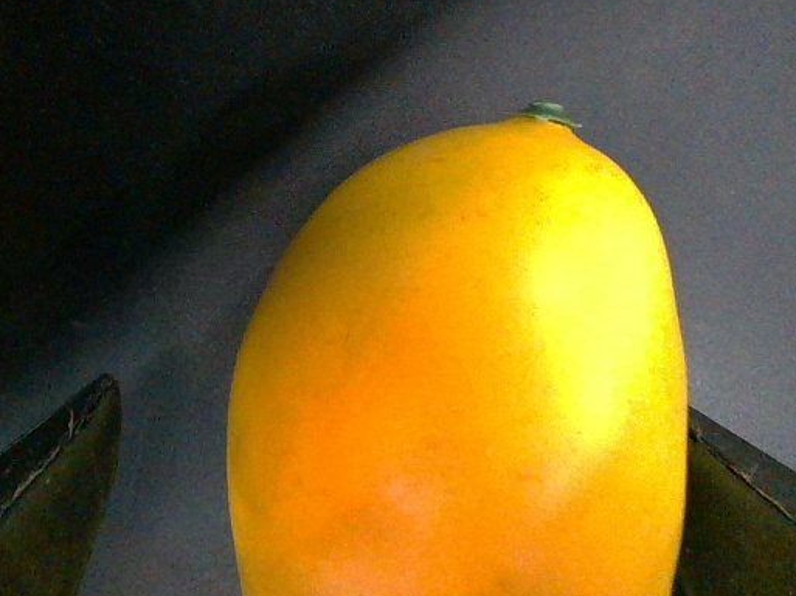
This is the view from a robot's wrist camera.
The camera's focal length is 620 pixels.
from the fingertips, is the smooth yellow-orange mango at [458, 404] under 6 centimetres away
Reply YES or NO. YES
